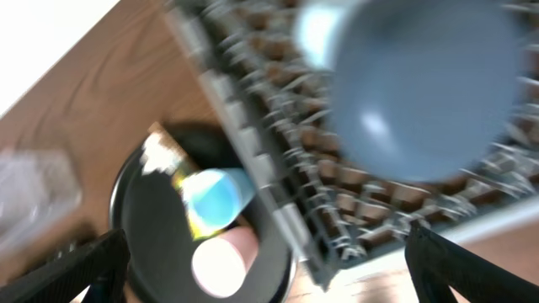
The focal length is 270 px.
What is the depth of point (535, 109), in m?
0.29
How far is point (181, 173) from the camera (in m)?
0.44
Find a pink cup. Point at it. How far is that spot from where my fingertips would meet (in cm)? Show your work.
Where the fingertips would meet: pixel (266, 250), depth ≈ 9.5 cm
Pink cup: pixel (225, 253), depth ≈ 36.2 cm
Forward = object depth - fingertip depth = 36.2 - 9.5 = 26.7 cm
Right of the fingertips ≈ -5.5 cm
Down from the fingertips ≈ 10.3 cm
Total distance = √(forward² + right² + down²) = √(26.7² + (-5.5)² + 10.3²) = 29.1 cm
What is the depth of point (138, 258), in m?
0.52
